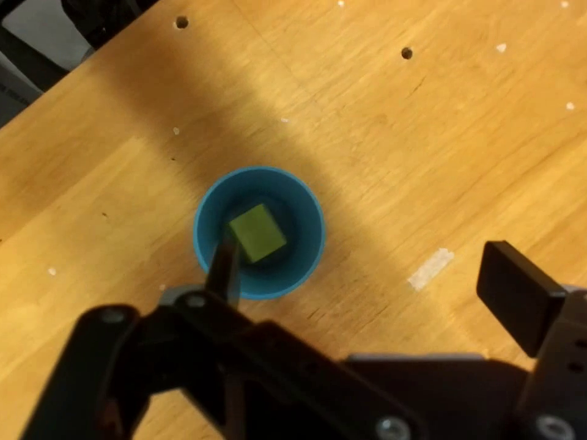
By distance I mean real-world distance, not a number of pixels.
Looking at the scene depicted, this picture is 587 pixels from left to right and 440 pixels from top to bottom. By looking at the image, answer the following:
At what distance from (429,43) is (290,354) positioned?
33.1 cm

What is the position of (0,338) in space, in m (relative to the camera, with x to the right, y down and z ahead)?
(-0.214, 0.087, 0.322)

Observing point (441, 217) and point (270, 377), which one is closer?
point (270, 377)

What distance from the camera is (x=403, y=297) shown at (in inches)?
13.47

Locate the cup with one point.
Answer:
(308,234)

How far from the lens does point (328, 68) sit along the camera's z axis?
347 mm

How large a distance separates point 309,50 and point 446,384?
30.5 cm

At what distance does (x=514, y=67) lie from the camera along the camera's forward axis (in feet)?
1.174

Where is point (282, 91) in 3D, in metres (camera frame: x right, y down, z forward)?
(-0.009, -0.099, 0.344)

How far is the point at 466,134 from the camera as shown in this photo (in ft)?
1.155

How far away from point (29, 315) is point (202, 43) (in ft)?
0.789

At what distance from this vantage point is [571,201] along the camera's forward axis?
0.355 meters

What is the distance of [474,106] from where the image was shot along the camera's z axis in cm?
35.4

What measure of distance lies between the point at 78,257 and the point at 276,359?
0.287 meters

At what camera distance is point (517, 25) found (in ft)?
1.180

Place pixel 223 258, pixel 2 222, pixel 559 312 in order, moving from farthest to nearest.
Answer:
pixel 2 222, pixel 223 258, pixel 559 312

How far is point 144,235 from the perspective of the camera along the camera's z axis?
331 mm

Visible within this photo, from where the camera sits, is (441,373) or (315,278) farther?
(315,278)
